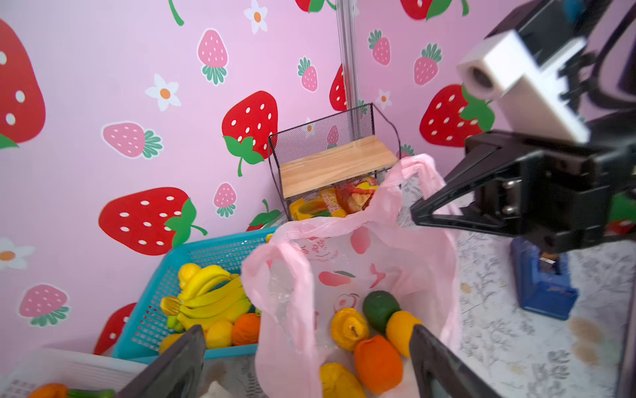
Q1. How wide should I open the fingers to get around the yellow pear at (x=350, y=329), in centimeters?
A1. 6.6 centimetres.

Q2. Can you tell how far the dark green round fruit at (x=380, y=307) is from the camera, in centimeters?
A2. 40.0 centimetres.

